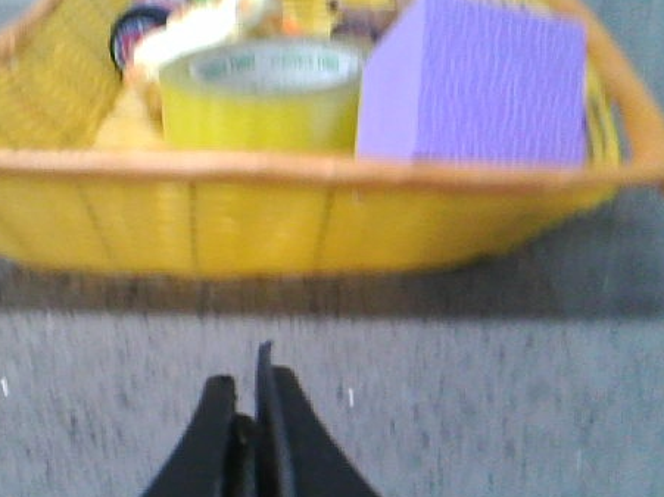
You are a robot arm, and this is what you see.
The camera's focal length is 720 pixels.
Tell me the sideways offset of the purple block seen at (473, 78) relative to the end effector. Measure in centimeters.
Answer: Should be 7.5 cm to the right.
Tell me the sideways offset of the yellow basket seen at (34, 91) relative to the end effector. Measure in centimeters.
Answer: Should be 11.5 cm to the left.
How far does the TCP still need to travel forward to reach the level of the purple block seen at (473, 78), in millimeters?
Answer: The purple block seen at (473, 78): 151 mm.
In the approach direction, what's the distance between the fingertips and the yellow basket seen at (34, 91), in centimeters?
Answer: Close to 29.4 cm.
